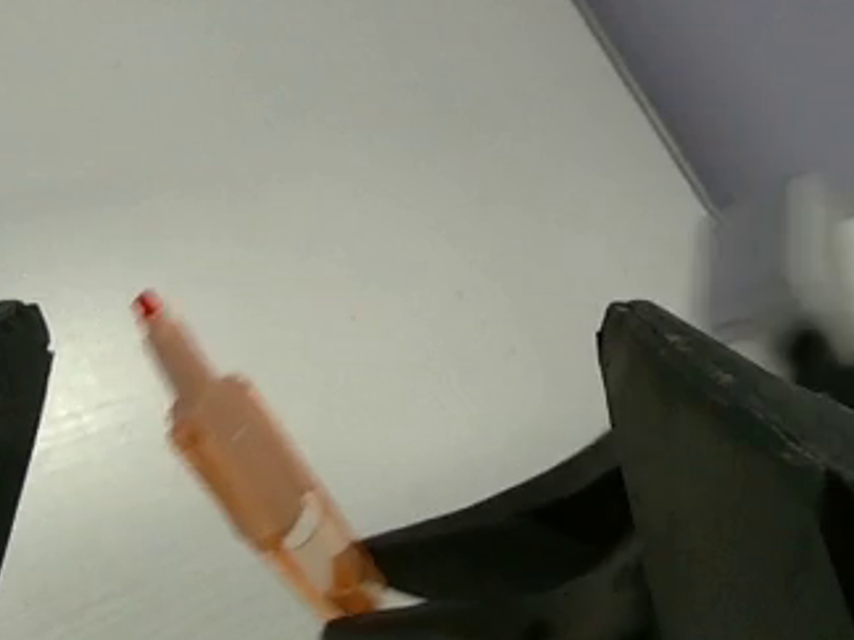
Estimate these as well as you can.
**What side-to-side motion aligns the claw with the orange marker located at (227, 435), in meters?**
Left 0.030 m.

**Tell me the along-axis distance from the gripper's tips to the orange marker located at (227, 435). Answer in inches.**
Approx. 1.8 in.

